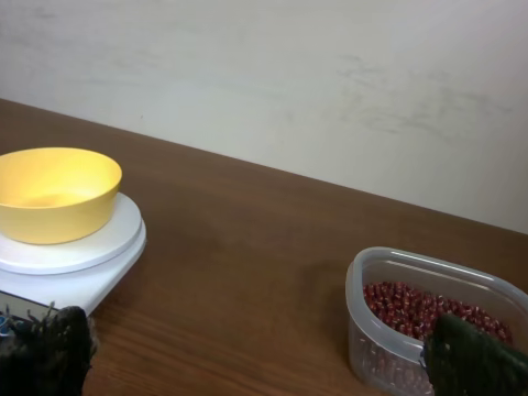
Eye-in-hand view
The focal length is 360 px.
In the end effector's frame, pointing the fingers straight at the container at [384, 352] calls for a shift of 3.3 in to the right and 5.1 in down.
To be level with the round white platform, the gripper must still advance 6.7 in.
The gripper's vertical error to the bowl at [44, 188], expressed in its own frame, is 2.8 in down.
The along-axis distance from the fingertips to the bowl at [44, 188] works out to 10.3 in.
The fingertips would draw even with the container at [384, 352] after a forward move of 4.3 in.
